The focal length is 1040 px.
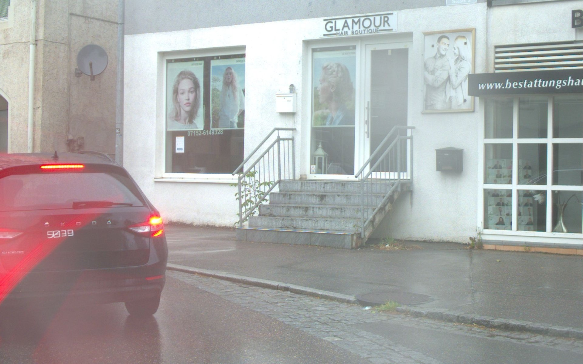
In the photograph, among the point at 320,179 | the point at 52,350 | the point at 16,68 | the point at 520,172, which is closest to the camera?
the point at 52,350

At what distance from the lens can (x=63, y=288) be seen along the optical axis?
8.11 meters

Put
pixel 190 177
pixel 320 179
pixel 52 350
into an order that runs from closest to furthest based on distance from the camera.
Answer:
pixel 52 350, pixel 320 179, pixel 190 177

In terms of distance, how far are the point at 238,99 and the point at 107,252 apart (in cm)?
1085

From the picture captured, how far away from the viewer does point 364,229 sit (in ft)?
49.9

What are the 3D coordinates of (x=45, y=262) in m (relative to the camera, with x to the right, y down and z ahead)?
(-1.90, 0.65, 8.10)

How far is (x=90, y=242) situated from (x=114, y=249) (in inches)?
7.9

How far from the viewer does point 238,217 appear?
18574 mm

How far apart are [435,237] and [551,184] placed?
257 cm

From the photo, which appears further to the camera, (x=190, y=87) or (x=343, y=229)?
(x=190, y=87)

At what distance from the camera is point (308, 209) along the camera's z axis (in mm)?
16262

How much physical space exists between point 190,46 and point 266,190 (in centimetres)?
319

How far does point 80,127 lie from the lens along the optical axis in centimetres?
2250

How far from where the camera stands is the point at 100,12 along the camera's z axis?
23.0 meters

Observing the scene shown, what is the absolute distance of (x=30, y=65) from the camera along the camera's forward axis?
2221 centimetres

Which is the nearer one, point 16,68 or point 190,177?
point 190,177

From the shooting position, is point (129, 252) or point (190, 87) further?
point (190, 87)

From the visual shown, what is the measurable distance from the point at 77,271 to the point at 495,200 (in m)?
8.62

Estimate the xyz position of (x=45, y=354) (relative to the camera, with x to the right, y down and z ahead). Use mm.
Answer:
(-1863, 1338, 7951)

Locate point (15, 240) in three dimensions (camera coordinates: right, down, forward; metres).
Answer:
(-2.13, 0.48, 8.08)

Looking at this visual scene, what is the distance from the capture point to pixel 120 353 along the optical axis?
26.8 ft

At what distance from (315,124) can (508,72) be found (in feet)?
11.6

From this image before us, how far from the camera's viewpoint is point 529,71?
15551 millimetres
